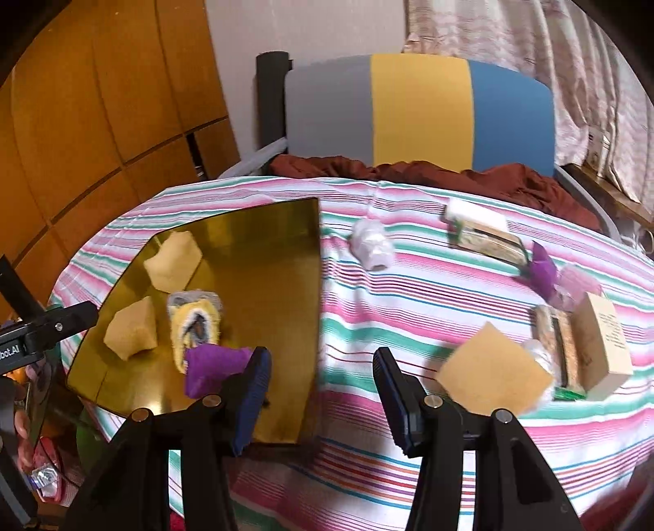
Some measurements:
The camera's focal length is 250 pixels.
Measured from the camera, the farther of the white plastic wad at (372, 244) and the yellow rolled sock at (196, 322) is the white plastic wad.
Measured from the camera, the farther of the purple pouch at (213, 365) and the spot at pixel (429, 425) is the purple pouch at (213, 365).
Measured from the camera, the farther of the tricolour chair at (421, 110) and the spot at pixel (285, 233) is the tricolour chair at (421, 110).
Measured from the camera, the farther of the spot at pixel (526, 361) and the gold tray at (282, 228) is the gold tray at (282, 228).
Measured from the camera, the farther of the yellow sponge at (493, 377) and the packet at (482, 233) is the packet.
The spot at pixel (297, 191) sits 0.453 m from the camera.
